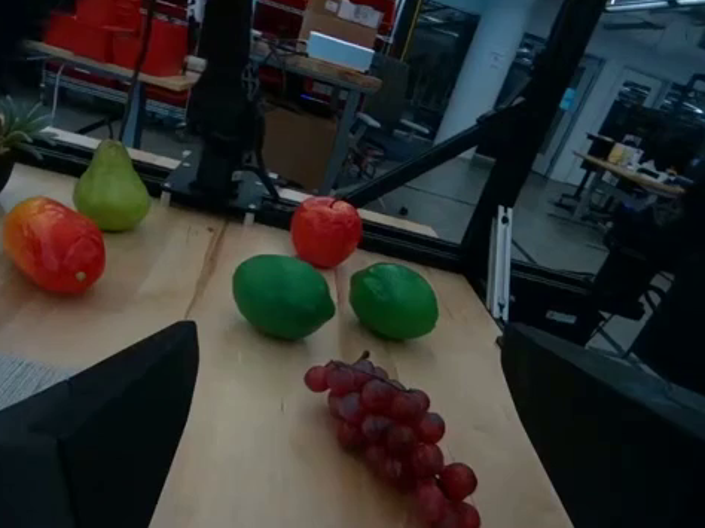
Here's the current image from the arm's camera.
Is the fruit at (52, 240) too wide for the jaws at an opening of 100 millimetres?
A. Yes
B. No
B. No
Camera-relative depth: does the dark red apple move closer or farther to get to the fruit at (52, 240)?
A. closer
B. farther
A. closer
Tell me whether the dark red apple is left or right of the green pear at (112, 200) in the image.
A. left
B. right
B. right
When the dark red apple is moved to the fruit at (52, 240), does it go right or left in the photo?
A. right
B. left
B. left
